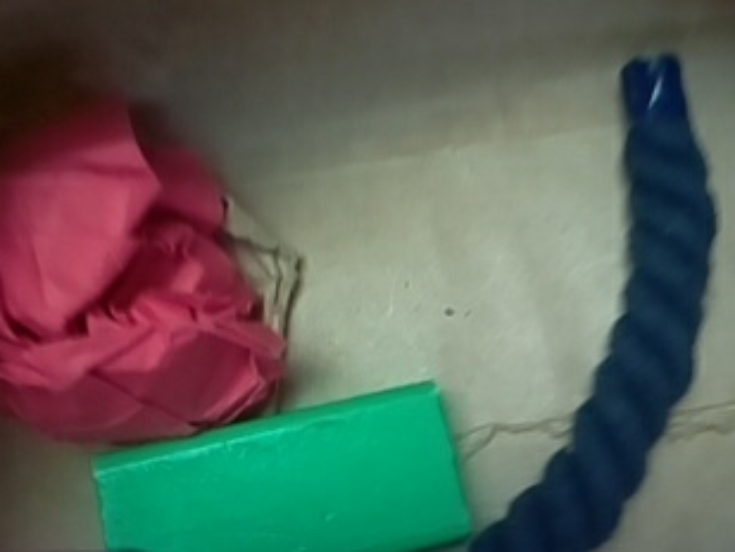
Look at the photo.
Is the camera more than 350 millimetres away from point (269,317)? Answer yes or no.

No.

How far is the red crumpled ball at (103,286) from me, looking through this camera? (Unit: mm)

122 millimetres.

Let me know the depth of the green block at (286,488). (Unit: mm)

138 millimetres.

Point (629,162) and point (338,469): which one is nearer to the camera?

Point (338,469).

